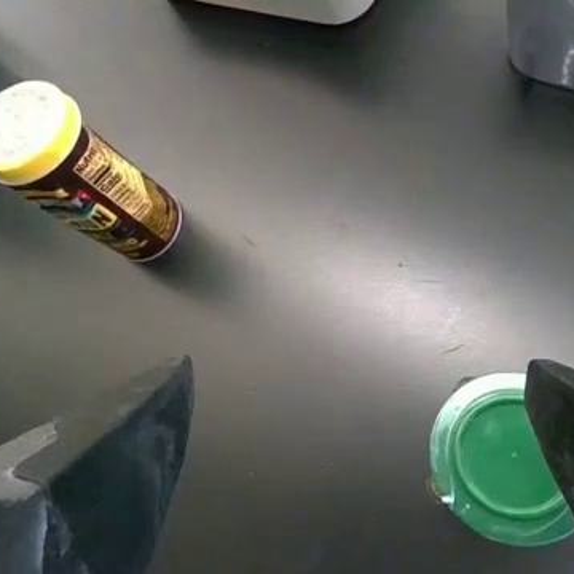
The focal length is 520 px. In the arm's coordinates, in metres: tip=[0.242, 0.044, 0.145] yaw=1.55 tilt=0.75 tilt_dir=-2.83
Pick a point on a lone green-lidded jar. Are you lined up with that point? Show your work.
Lone green-lidded jar: at (507, 463)
Spot straight below the gripper: (429, 432)
Error right in the picture ≈ 0.029 m
Error up in the picture ≈ -0.015 m
Picture right, in the arm's axes = (cos(yaw), sin(yaw)) = (cos(1.55), sin(1.55)) = (0.021, 1.000)
Picture up, in the arm's axes = (-sin(yaw), cos(yaw)) = (-1.000, 0.021)
Move = error right × picture right + error up × picture up = 0.029 × (0.021, 1.000) + (-0.015) × (-1.000, 0.021) = (0.016, 0.029) m
New position = tip + move = (0.242, 0.044) + (0.016, 0.029) = (0.258, 0.073) m
Distance to move = √(0.016² + 0.029²) = 0.033 m
Lined up (within 0.02 m)? 0.033 ≥ 0.02, so no
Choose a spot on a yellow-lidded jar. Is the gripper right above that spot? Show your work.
Yellow-lidded jar: at (69, 168)
Spot straight below the gripper: (429, 432)
Error right in the picture ≈ -0.146 m
Error up in the picture ≈ 0.113 m
Picture right, in the arm's axes = (cos(yaw), sin(yaw)) = (cos(1.55), sin(1.55)) = (0.021, 1.000)
Picture up, in the arm's axes = (-sin(yaw), cos(yaw)) = (-1.000, 0.021)
Move = error right × picture right + error up × picture up = -0.146 × (0.021, 1.000) + 0.113 × (-1.000, 0.021) = (-0.116, -0.144) m
New position = tip + move = (0.242, 0.044) + (-0.116, -0.144) = (0.126, -0.100) m
Distance to move = √((-0.116)² + (-0.144)²) = 0.185 m
Lined up (within 0.02 m)? 0.185 ≥ 0.02, so no
